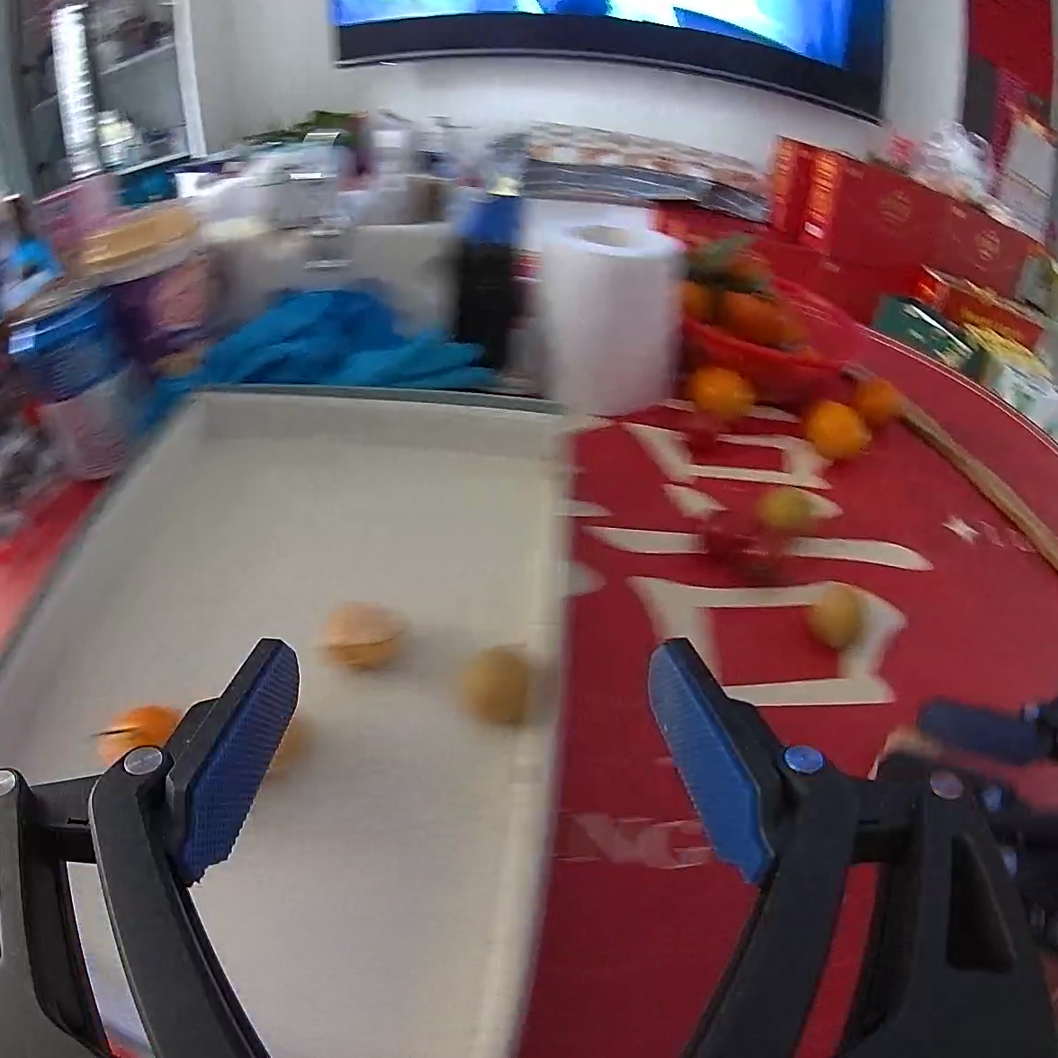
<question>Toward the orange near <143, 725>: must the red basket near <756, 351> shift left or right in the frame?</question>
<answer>Left.</answer>
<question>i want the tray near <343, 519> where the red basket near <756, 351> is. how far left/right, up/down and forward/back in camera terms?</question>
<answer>Right 22.2 cm, up 9.4 cm and forward 2.4 cm.</answer>
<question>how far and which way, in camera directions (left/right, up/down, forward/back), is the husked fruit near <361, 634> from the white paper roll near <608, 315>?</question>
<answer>Left 11.0 cm, down 14.4 cm and back 9.0 cm.</answer>
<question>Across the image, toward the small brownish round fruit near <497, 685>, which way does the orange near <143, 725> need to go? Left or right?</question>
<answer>Right.</answer>
